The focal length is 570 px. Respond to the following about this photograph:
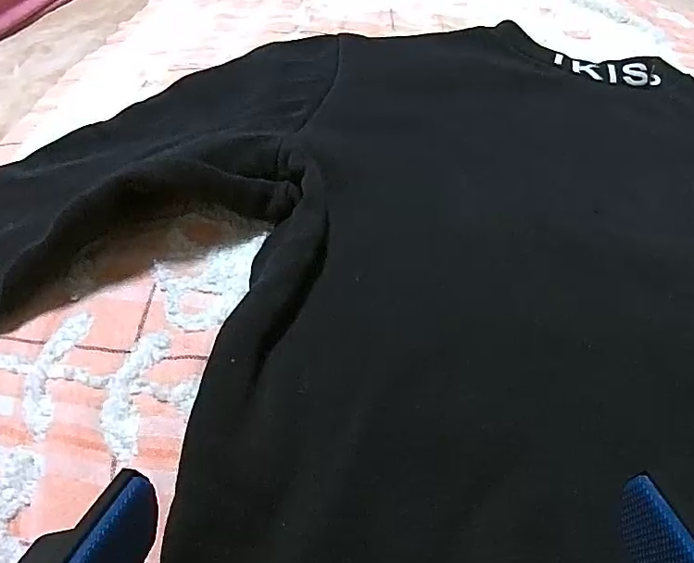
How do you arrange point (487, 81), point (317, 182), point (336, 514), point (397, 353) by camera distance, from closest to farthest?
point (336, 514) → point (397, 353) → point (317, 182) → point (487, 81)

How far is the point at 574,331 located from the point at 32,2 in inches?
24.35

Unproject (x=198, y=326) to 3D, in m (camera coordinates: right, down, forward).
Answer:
(-0.056, 0.016, 0.209)

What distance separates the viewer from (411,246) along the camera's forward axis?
229 mm

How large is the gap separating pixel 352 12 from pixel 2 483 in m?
0.43

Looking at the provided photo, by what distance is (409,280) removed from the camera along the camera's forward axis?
0.709ft

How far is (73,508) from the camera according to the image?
0.526ft

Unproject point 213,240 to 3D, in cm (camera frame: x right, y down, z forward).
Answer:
(-5.8, -1.8, 24.2)

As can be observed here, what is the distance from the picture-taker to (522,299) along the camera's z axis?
21.3cm

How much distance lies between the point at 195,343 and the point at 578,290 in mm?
152

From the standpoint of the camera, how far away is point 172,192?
0.22 m

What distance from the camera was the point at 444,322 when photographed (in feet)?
0.67

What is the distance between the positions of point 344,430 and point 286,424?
0.058ft

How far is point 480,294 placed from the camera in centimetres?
21.4

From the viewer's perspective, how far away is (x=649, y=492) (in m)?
0.10

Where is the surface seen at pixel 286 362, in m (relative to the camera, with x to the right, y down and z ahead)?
(-0.020, 0.026, 0.184)

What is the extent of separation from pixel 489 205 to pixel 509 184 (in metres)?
0.02

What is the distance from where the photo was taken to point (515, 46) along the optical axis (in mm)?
362

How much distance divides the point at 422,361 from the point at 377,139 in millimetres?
128

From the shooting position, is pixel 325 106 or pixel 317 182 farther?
pixel 325 106

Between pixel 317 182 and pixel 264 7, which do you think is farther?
pixel 264 7

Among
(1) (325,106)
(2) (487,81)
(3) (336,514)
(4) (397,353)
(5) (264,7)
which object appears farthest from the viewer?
(5) (264,7)

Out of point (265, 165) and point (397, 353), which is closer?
point (397, 353)
